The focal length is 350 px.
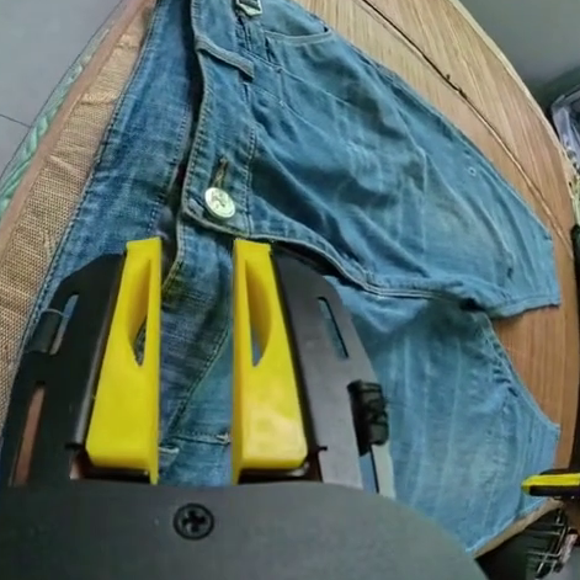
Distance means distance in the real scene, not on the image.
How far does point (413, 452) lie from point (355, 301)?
180 mm

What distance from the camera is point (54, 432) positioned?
0.06 m

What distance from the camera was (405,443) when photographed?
1.061 ft

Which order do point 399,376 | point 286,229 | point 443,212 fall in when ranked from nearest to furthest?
point 286,229
point 399,376
point 443,212

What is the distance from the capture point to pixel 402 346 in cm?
33.2

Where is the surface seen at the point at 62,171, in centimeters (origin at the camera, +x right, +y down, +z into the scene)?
(-11.4, -6.0, 14.4)

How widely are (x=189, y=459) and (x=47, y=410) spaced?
136mm

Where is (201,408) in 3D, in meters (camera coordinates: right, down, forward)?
(-0.046, 0.066, 0.184)

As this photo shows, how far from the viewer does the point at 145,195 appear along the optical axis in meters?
0.16

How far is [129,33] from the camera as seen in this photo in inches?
7.11

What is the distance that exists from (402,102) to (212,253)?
0.39 m

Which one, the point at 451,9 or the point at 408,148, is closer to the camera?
the point at 408,148

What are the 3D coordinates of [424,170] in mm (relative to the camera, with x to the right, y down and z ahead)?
(169, -138, 403)

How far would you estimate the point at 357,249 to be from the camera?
0.979 ft

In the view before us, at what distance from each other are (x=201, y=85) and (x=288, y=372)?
19.0 centimetres

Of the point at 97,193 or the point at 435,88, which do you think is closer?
the point at 97,193

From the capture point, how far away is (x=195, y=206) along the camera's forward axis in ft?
0.58

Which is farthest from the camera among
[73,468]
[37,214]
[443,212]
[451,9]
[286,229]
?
[451,9]

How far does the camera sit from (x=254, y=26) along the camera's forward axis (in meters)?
0.24

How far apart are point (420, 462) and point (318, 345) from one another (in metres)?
0.33

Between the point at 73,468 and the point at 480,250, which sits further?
the point at 480,250

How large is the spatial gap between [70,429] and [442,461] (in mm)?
416

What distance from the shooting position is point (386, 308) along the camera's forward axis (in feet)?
0.99
